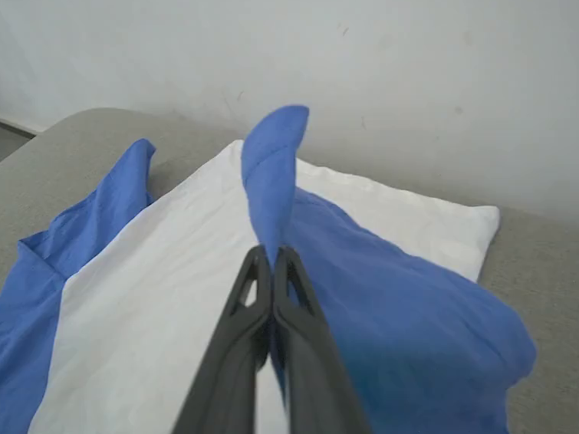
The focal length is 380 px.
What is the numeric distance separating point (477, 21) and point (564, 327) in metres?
0.306

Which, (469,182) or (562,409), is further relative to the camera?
(469,182)

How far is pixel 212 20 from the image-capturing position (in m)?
0.554

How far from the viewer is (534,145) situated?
44.8cm

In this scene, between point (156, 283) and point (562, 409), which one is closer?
point (562, 409)

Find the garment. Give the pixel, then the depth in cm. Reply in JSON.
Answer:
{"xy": [152, 294], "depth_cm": 36.0}

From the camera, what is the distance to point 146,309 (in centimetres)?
35.1

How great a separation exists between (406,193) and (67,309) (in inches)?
14.40

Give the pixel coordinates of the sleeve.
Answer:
[276,164]

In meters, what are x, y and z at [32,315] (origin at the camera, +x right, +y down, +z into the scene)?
(-0.249, 0.096, 0.355)

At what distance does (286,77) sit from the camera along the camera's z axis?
1.821 ft

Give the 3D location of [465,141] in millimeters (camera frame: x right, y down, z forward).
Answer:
(223, -96, 488)

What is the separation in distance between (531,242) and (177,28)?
0.573m

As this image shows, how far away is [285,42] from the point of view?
0.519 metres

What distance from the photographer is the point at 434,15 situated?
0.409 meters

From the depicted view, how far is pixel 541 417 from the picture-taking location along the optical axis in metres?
0.267

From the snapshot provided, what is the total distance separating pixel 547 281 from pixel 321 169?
0.813 ft

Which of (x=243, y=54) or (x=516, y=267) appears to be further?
(x=243, y=54)

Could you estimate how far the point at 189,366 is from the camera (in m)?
0.313
